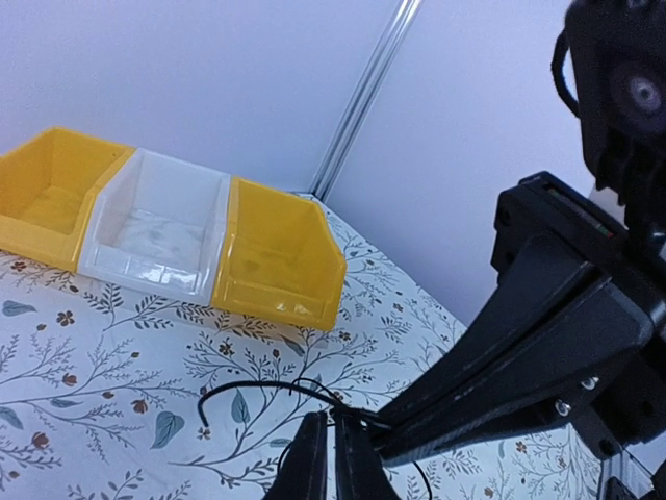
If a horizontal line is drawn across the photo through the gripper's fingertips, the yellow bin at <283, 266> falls above it.
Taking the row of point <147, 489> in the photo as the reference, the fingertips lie above it.
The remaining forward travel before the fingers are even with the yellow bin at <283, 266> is 32 centimetres.
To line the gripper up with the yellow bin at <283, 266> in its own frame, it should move 6 centimetres left and 13 centimetres down.
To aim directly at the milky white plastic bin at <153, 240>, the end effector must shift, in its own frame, down.
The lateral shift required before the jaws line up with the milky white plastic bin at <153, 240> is 20 centimetres left.
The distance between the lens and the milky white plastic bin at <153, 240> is 36 centimetres.
